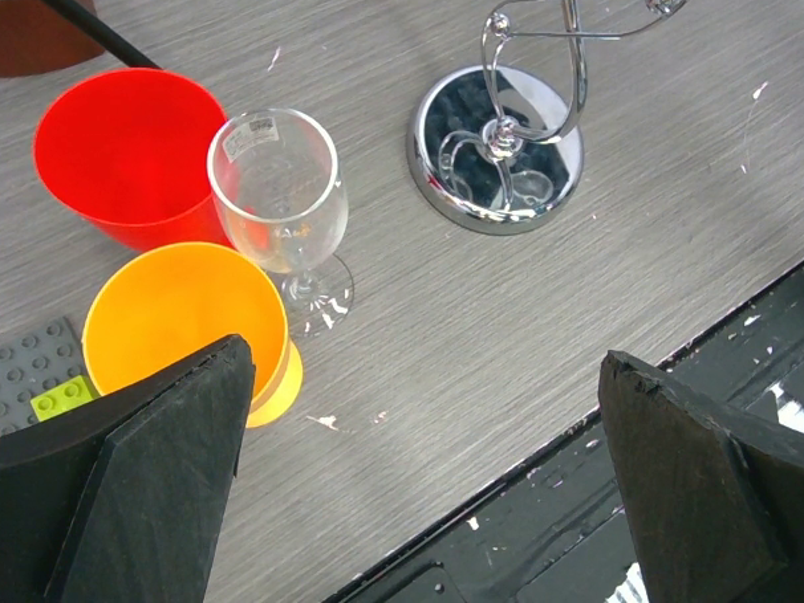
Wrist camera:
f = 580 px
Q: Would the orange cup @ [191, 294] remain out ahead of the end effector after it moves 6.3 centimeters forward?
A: yes
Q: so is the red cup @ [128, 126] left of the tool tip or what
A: yes
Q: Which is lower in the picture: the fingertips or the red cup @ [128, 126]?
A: the fingertips
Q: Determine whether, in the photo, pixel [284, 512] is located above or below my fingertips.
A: below
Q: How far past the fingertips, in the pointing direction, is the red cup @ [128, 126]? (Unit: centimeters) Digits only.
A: 17.3
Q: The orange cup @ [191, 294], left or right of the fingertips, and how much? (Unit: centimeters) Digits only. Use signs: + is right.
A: -12.0
